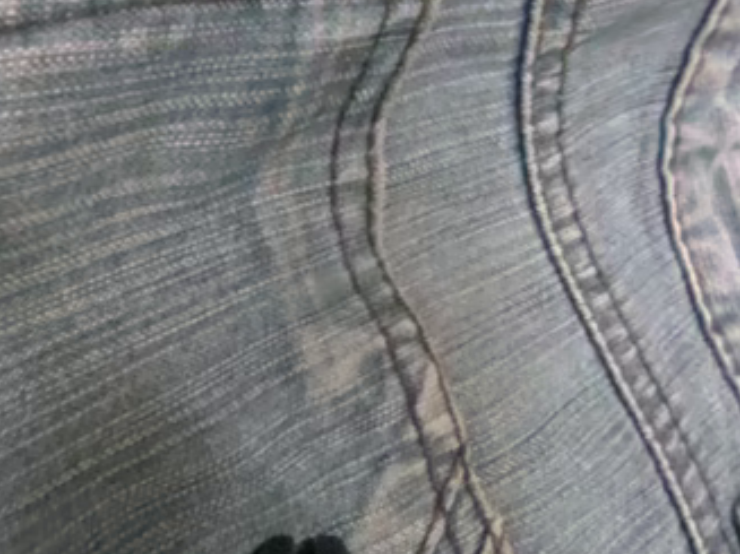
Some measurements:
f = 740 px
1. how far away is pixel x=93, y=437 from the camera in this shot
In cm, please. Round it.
Its depth is about 9 cm.
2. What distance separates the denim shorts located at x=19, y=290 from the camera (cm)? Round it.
9 cm or so.
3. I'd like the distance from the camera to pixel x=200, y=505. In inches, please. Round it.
4 in.
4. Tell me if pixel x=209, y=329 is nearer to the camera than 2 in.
No.
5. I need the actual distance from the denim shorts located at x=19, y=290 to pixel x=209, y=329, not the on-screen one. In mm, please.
27 mm or so.
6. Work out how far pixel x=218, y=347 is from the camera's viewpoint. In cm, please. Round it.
Roughly 10 cm from the viewpoint.
